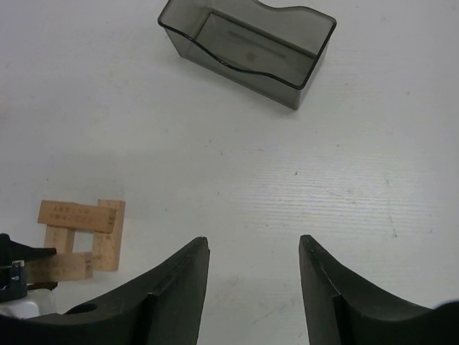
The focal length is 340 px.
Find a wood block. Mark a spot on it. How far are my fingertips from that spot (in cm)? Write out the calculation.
Where the fingertips would meet: pixel (253, 243), depth ≈ 14.9 cm
Wood block: pixel (55, 213), depth ≈ 34.2 cm
Ahead = object depth - fingertip depth = 34.2 - 14.9 = 19.3 cm
Right of the fingertips ≈ -20.9 cm
Down from the fingertips ≈ -0.5 cm
Distance = √(ahead² + right² + down²) = √(19.3² + (-20.9)² + (-0.5)²) = 28.5 cm
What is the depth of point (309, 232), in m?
0.357
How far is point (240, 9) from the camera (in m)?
0.367
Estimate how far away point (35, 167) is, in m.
0.379
